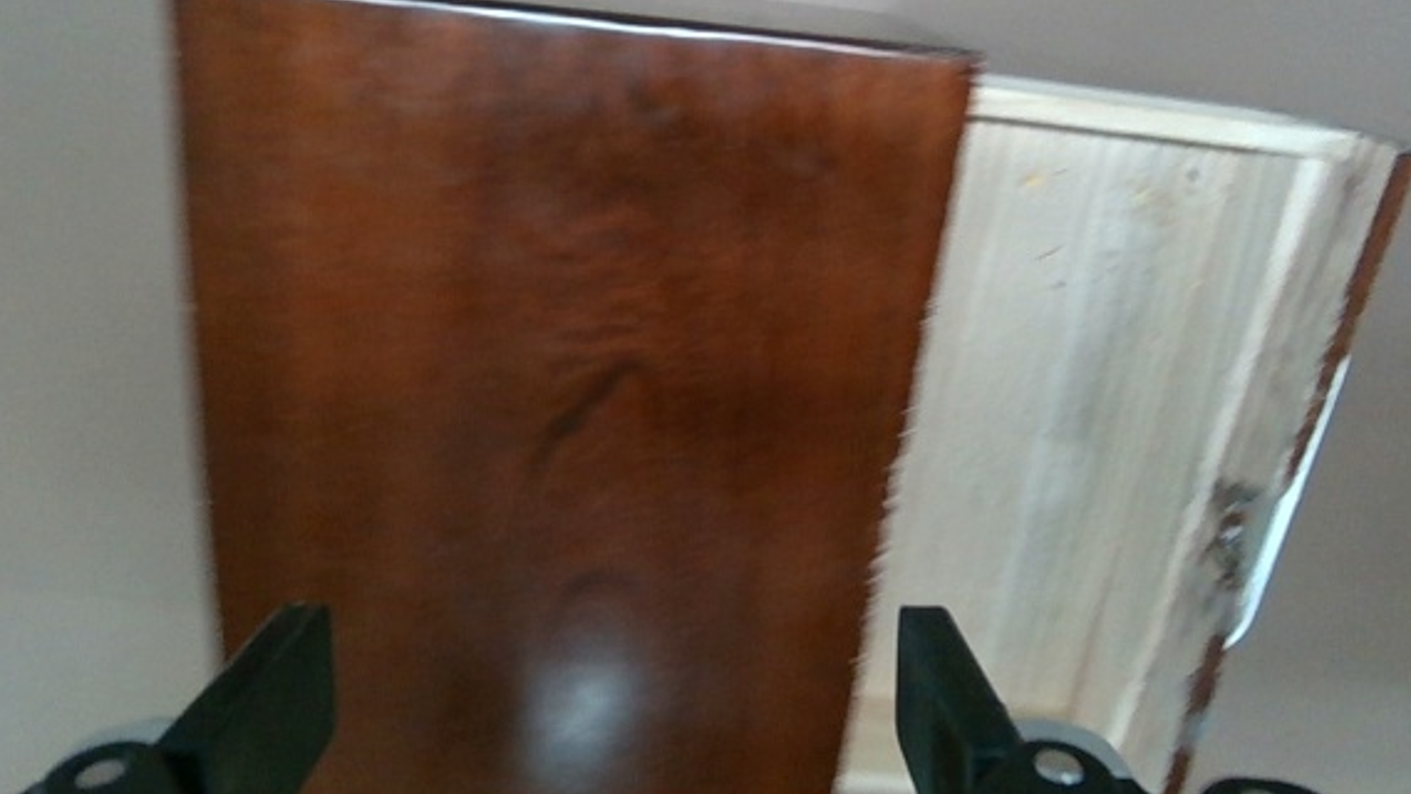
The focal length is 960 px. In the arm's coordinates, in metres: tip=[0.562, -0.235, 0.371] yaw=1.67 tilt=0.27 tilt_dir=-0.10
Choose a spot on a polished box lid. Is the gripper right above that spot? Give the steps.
Polished box lid: at (546, 418)
Where the gripper would land: (672, 285)
Gap right in the image ≈ -0.045 m
Gap up in the image ≈ -0.050 m
Image right, in the arm's axes = (cos(yaw), sin(yaw)) = (cos(1.67), sin(1.67)) = (-0.099, 0.995)
Image up, in the arm's axes = (-sin(yaw), cos(yaw)) = (-0.995, -0.099)
Move = gap right * image right + gap up * image up = -0.045 * (-0.099, 0.995) + (-0.050) * (-0.995, -0.099) = (0.054, -0.040) m
New position = tip + move = (0.562, -0.235) + (0.054, -0.040) = (0.616, -0.275) m
Length of the move = sqrt(0.054^2 + (-0.040)^2) = 0.067 m
Lined up (within 0.02 m)? 0.067 >= 0.02, so no
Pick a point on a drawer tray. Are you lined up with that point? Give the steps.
Drawer tray: at (1117, 390)
Where the gripper would land: (672, 285)
Gap right in the image ≈ 0.194 m
Gap up in the image ≈ -0.086 m
Image right, in the arm's axes = (cos(yaw), sin(yaw)) = (cos(1.67), sin(1.67)) = (-0.099, 0.995)
Image up, in the arm's axes = (-sin(yaw), cos(yaw)) = (-0.995, -0.099)
Move = gap right * image right + gap up * image up = 0.194 * (-0.099, 0.995) + (-0.086) * (-0.995, -0.099) = (0.066, 0.202) m
New position = tip + move = (0.562, -0.235) + (0.066, 0.202) = (0.628, -0.033) m
Length of the move = sqrt(0.066^2 + 0.202^2) = 0.213 m
Lined up (within 0.02 m)? 0.213 >= 0.02, so no
